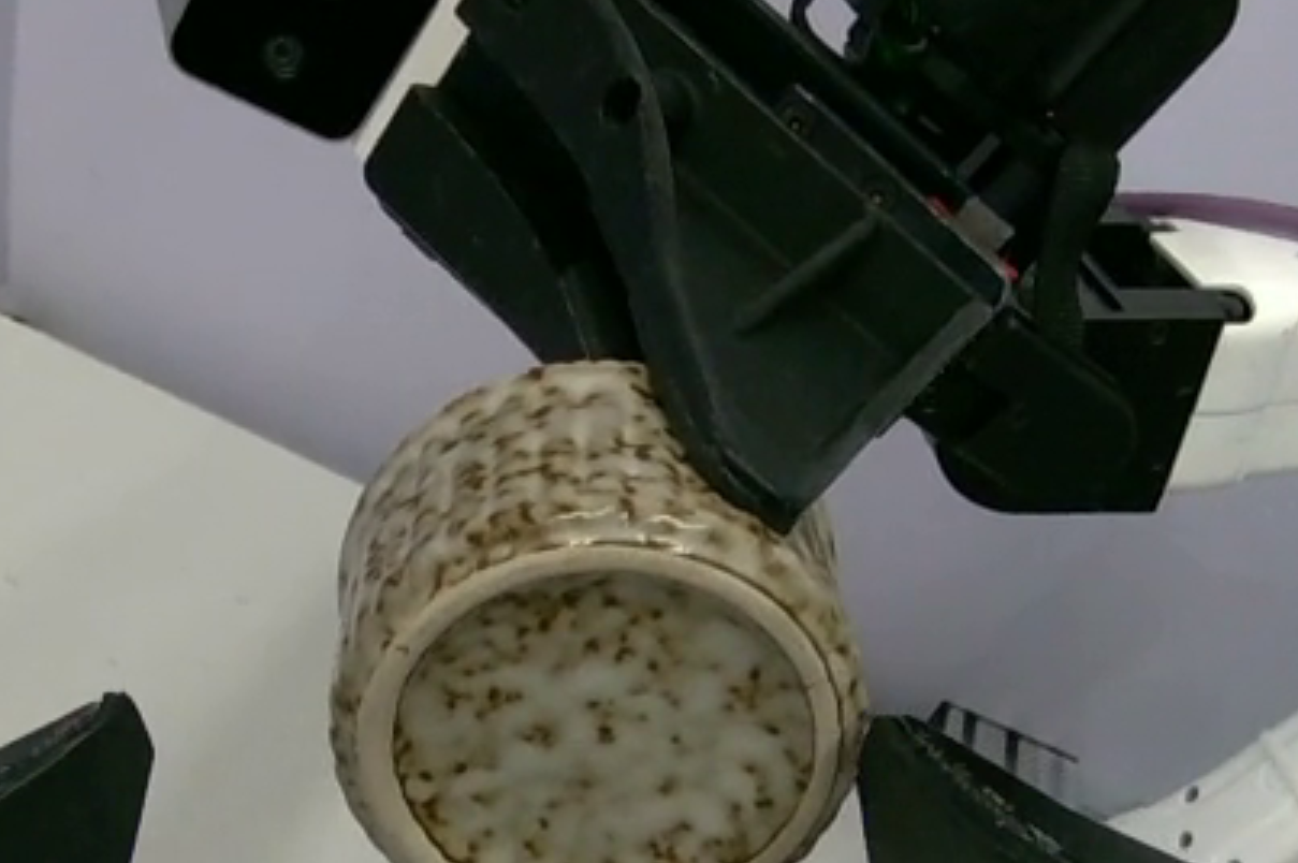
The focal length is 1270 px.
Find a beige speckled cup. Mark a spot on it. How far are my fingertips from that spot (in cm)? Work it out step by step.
Where the fingertips would meet: at (499, 738), depth: about 14.9 cm
Beige speckled cup: at (600, 706), depth: about 14.8 cm
Forward = object depth - fingertip depth = 14.8 - 14.9 = -0.1 cm
Right of the fingertips: about 1.2 cm
Down from the fingertips: about -0.4 cm
Straight-line distance = sqrt(forward^2 + right^2 + down^2) = sqrt((-0.1)^2 + 1.2^2 + (-0.4)^2) = 1.3 cm
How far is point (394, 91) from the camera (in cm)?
24.7
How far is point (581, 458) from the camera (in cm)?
14.6
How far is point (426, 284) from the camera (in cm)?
78.2
